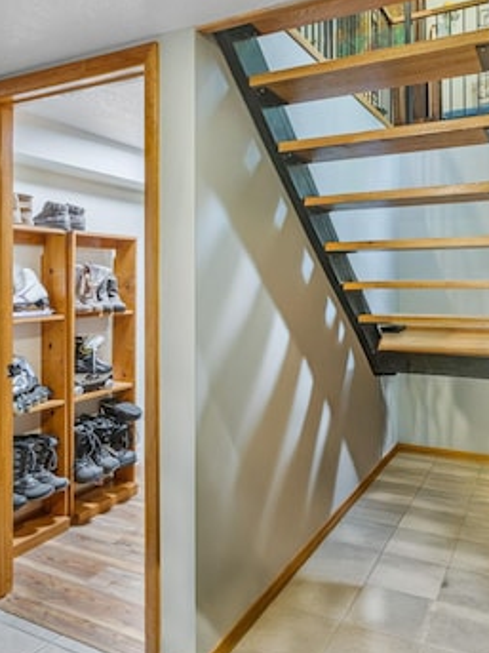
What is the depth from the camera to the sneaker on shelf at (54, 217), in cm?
306.6
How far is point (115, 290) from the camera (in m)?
3.428
